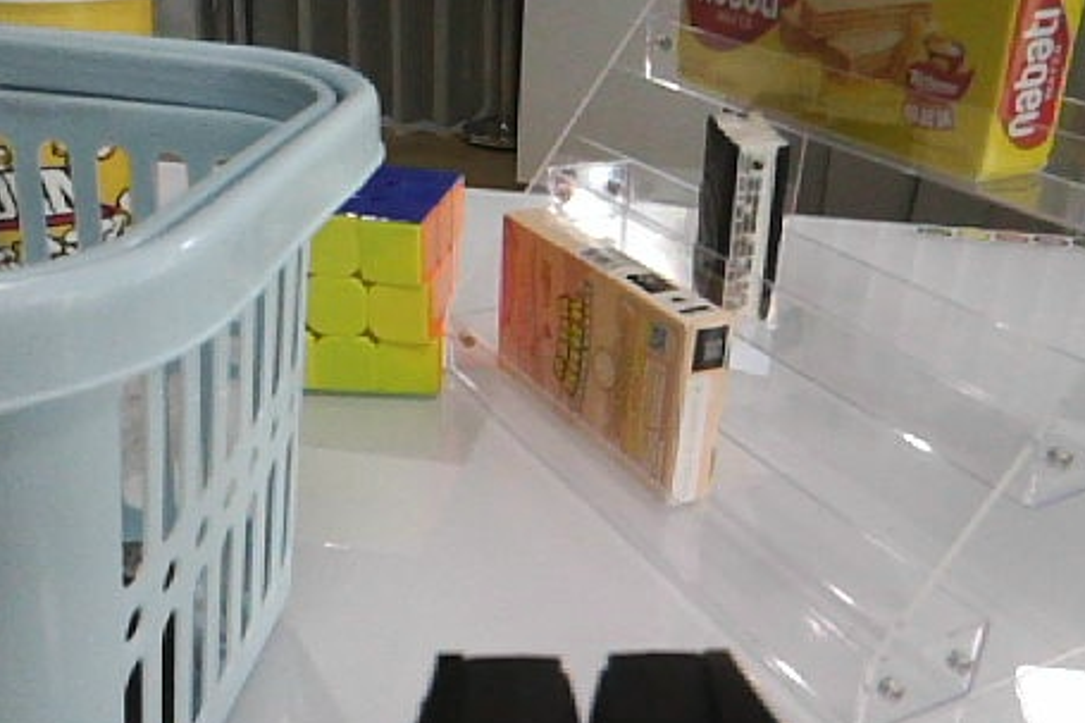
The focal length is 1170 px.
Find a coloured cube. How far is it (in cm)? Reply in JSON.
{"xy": [387, 254], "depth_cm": 53.9}
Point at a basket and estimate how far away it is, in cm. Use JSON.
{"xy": [63, 440], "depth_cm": 21.1}
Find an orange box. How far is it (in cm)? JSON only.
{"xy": [907, 22], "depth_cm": 44.9}
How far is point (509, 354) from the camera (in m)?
0.591
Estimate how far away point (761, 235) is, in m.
0.476
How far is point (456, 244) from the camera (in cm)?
61.8
